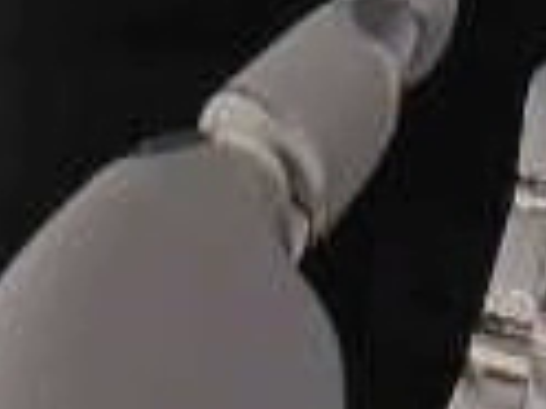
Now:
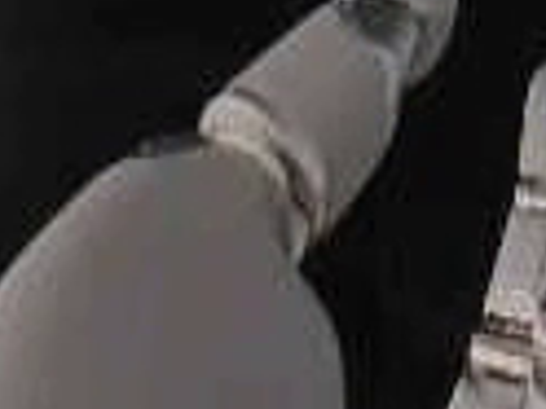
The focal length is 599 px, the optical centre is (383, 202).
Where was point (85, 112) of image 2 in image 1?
[86, 118]
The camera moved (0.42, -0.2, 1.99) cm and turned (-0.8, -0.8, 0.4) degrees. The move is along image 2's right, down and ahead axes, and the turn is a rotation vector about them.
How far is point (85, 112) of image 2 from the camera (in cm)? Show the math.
Match in image 1: (86, 118)
Lens distortion: too large to triangulate
Depth ≈ 82.7 cm
